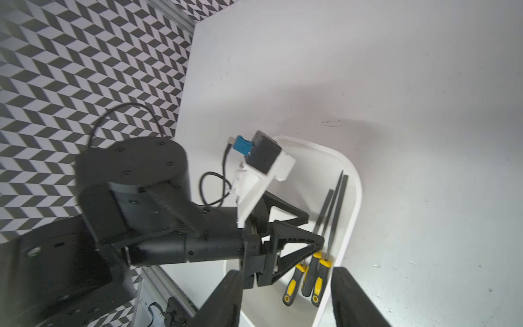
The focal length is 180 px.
On which side, left or right, of the fingers is the thin grey shaft at pixel [346, 177]?
Answer: right
How far does the thin grey shaft at pixel [346, 177] lie from the point of view of this shot? Report lengths in cm.
Answer: 25.9
